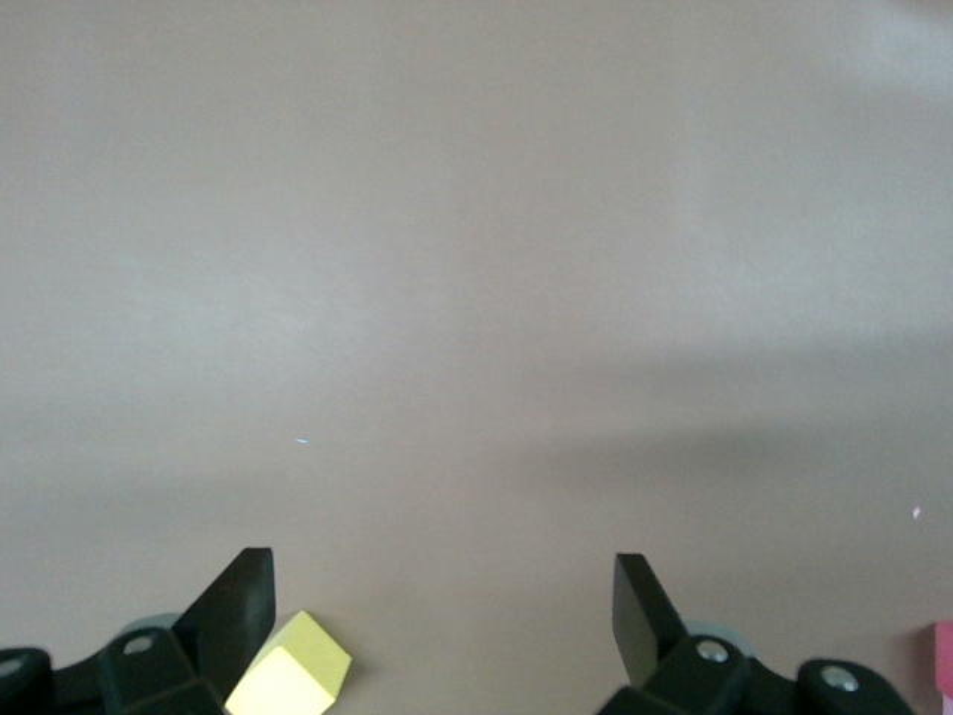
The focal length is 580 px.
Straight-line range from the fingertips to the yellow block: 13.6in.
